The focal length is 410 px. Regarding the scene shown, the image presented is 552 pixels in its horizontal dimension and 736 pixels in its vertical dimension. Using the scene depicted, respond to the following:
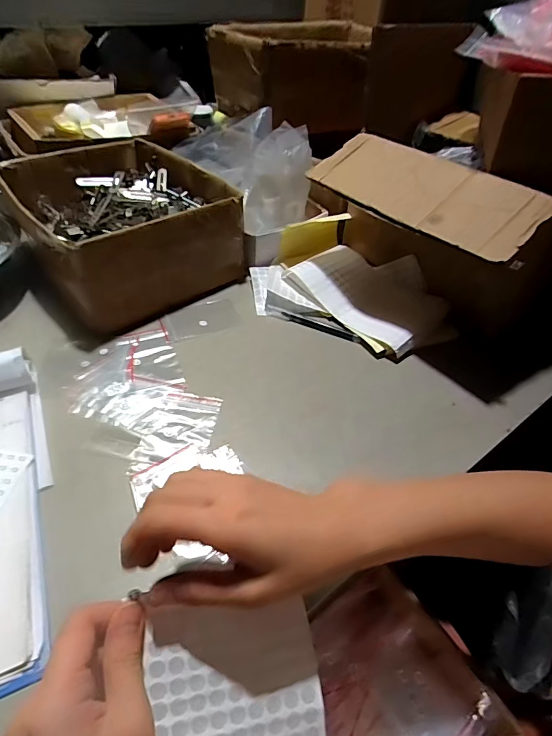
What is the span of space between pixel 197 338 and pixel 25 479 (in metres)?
0.24

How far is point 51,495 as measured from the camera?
0.37 metres

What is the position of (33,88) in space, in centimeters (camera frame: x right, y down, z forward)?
(-45.6, -52.6, 76.7)

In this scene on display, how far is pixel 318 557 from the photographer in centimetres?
25.1

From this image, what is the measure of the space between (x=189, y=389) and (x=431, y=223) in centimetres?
33.1

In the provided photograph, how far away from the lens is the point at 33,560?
1.073 feet

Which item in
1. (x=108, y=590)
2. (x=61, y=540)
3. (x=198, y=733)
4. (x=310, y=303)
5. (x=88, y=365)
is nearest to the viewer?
(x=198, y=733)

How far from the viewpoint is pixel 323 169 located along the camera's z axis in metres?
0.54

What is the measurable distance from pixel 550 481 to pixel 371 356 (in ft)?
0.78

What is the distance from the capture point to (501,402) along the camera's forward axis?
0.47 metres

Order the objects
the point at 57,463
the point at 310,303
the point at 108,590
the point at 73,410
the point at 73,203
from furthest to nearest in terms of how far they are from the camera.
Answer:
the point at 73,203 > the point at 310,303 > the point at 73,410 > the point at 57,463 > the point at 108,590

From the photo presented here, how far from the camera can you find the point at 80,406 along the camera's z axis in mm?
441

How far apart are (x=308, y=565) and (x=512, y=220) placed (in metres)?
0.39

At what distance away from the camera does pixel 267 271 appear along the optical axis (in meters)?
0.61

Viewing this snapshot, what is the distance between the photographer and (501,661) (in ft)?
2.04

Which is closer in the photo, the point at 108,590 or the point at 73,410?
the point at 108,590

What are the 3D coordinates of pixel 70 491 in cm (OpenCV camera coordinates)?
(-18.8, 11.3, 37.3)

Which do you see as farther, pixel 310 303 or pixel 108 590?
pixel 310 303

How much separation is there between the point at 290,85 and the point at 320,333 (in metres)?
0.43

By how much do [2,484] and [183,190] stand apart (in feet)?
1.63

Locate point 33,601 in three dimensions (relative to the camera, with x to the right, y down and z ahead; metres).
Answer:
(-0.183, 0.175, 0.307)

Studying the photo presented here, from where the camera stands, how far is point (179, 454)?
409mm

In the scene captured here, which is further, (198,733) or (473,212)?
(473,212)
